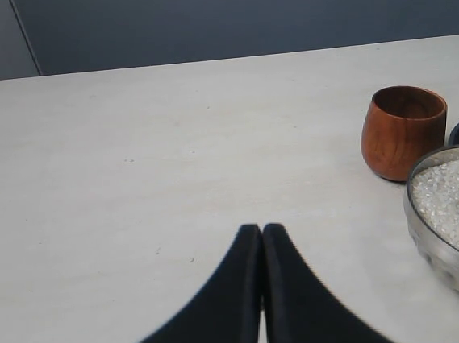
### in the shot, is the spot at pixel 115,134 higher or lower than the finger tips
In the shot, the spot at pixel 115,134 appears higher than the finger tips.

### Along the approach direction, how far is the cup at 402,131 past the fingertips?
Still 23.5 centimeters.

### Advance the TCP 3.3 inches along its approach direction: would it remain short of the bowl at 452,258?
yes

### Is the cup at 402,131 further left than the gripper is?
no

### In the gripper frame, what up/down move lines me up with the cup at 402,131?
Shift 3.8 centimeters down.

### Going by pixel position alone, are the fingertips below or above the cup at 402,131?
In the photo, the fingertips are below the cup at 402,131.

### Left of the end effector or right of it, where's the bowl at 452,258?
Right for the bowl at 452,258.

